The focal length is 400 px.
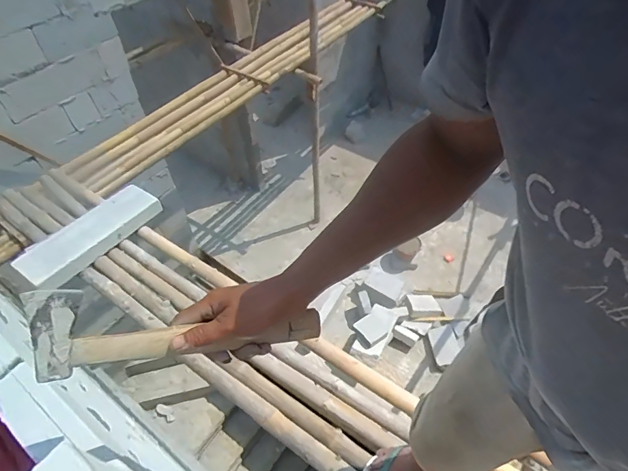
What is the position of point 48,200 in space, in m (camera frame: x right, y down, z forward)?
(-1.185, -0.157, 1.803)

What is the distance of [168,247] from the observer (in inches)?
69.64

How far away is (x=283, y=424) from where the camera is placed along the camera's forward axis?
122.8cm

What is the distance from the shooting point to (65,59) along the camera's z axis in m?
1.971

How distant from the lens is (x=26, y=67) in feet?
5.979

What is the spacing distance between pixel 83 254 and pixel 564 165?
1.712 metres

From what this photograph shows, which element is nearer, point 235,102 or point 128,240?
point 128,240

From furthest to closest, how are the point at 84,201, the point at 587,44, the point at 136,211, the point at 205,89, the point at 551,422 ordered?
the point at 205,89 > the point at 84,201 > the point at 136,211 > the point at 551,422 > the point at 587,44

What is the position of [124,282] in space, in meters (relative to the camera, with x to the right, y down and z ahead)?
(-0.711, 0.178, 1.519)

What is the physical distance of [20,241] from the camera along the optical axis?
1700 millimetres

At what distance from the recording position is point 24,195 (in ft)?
5.713

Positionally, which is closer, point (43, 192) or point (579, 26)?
point (579, 26)

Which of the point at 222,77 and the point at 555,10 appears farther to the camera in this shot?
the point at 222,77

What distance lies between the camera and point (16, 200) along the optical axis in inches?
67.05

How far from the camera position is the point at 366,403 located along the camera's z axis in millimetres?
1307

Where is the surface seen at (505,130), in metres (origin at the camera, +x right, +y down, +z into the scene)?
(0.121, -0.066, 0.256)

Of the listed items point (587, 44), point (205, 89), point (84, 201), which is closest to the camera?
point (587, 44)

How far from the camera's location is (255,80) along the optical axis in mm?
2620

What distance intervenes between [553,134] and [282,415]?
47.39 inches

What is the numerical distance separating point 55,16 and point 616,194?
2330 millimetres

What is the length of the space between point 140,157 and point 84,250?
717 mm

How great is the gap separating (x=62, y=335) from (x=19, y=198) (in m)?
1.677

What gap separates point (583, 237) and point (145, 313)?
58.19 inches
